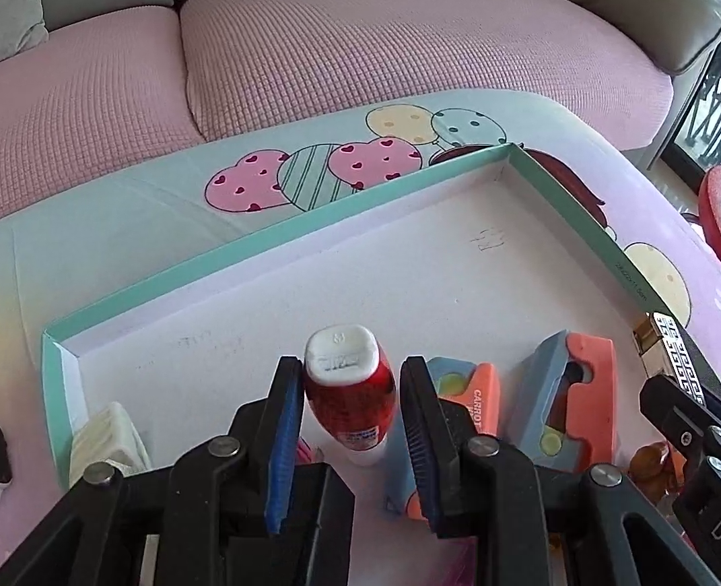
Find the distance between the white cap located at x=343, y=352 and the black box located at x=310, y=535.
[A] 2.2 inches
[B] 0.6 inches
[C] 1.2 inches
Answer: A
Find the distance between the teal-rimmed white tray located at x=282, y=232 and the blue-and-orange block located at x=572, y=394.
[A] 9.5 inches
[B] 6.2 inches
Answer: B
Find the distance between pixel x=375, y=347 and pixel x=474, y=492.
[A] 3.5 inches
[B] 1.2 inches
[C] 2.0 inches
Answer: C
Find the distance between pixel x=658, y=11 and pixel x=534, y=365.
[A] 19.9 inches
[B] 30.9 inches
Answer: B
Find the distance between pixel x=311, y=139 and pixel x=185, y=67.
[A] 12.1 inches
[B] 8.4 inches
Answer: A
What's the distance to the teal-rimmed white tray located at x=282, y=232 from the camera position?
[A] 5.0 inches
[B] 7.9 inches
Answer: B
Tell me the distance between the camera and the blue-and-orange block located at x=572, y=394.
[A] 13.8 inches
[B] 3.1 inches
[C] 29.2 inches
[D] 6.5 inches
Answer: D
